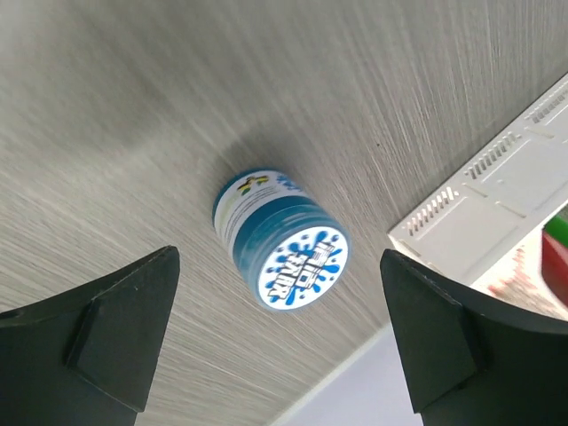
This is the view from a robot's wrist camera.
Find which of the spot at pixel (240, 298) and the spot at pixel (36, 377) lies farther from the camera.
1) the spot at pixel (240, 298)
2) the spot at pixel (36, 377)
1
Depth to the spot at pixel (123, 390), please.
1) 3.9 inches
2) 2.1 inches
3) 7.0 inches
1
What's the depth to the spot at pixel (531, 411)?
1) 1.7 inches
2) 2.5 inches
2
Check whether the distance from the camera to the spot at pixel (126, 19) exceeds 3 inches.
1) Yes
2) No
1
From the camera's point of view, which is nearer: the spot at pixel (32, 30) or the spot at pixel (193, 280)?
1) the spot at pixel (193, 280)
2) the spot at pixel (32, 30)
2
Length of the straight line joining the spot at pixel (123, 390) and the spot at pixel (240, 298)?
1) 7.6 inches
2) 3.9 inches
1
